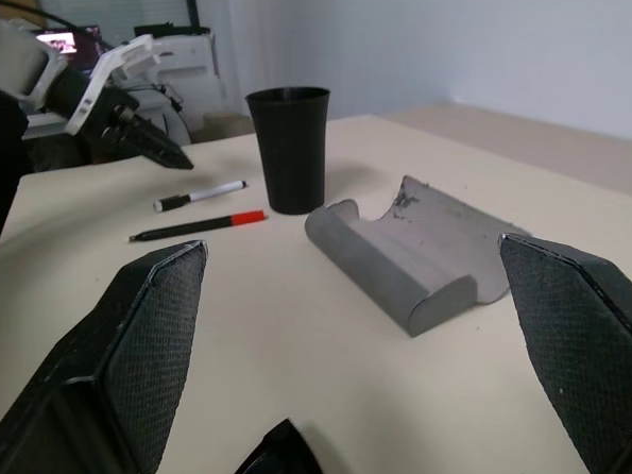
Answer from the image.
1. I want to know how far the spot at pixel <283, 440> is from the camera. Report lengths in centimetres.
18.7 centimetres
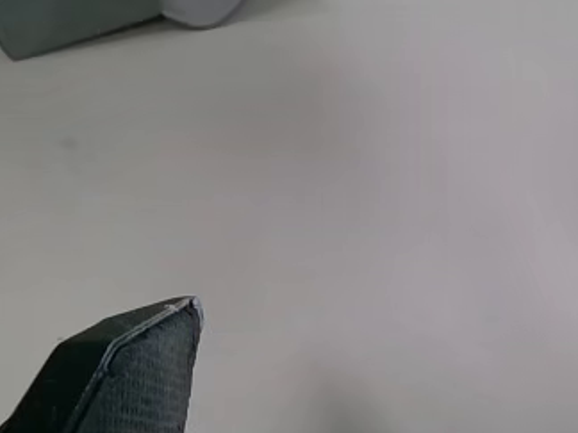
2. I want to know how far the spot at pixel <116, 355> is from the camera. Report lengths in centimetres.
7.6 centimetres
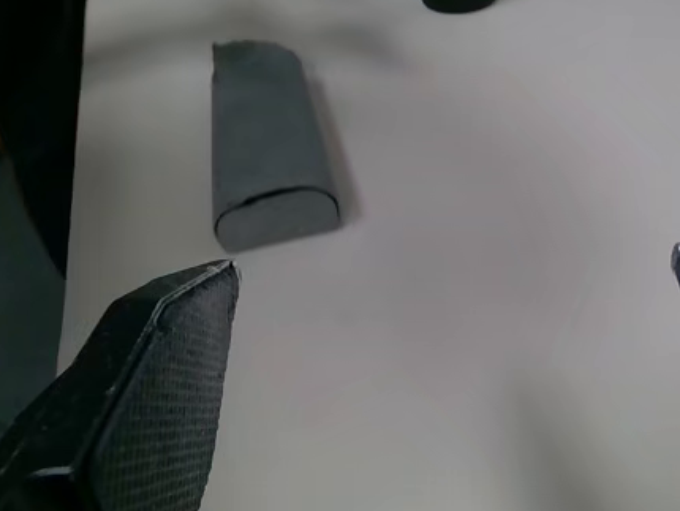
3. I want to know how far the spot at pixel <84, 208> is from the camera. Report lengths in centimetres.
36.0 centimetres
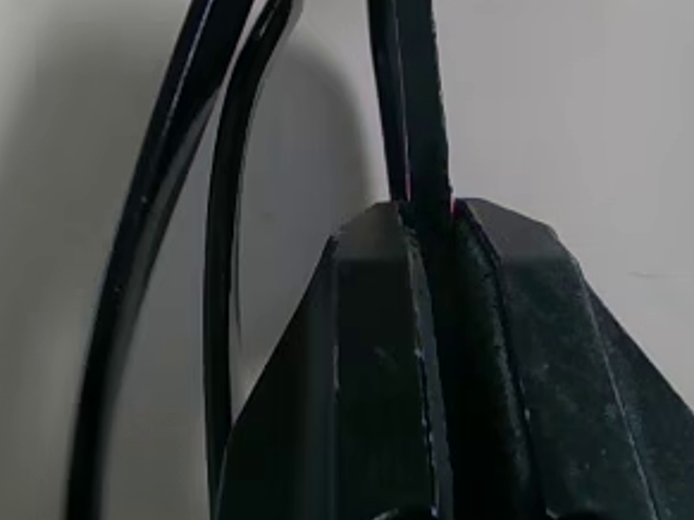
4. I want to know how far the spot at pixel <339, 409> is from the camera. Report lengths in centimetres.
6.5 centimetres
